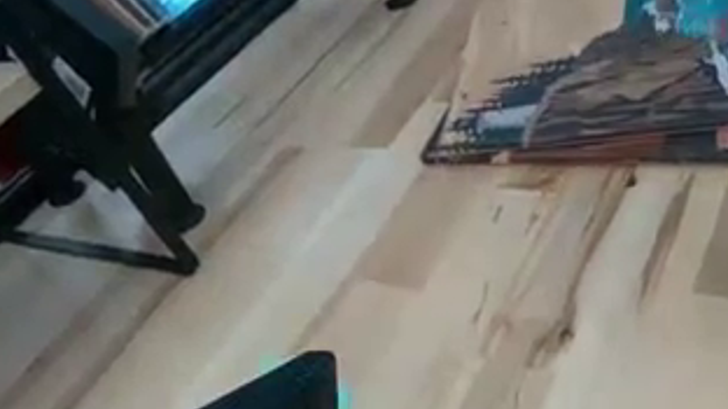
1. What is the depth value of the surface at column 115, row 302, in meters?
0.48 m.
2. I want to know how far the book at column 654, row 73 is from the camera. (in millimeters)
447 mm.
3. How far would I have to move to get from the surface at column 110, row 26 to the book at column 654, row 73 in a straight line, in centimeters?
31 cm.
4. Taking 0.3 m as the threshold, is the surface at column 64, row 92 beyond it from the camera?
Yes.
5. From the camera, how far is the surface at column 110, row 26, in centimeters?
43 cm.
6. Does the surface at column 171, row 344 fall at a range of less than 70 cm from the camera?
Yes.
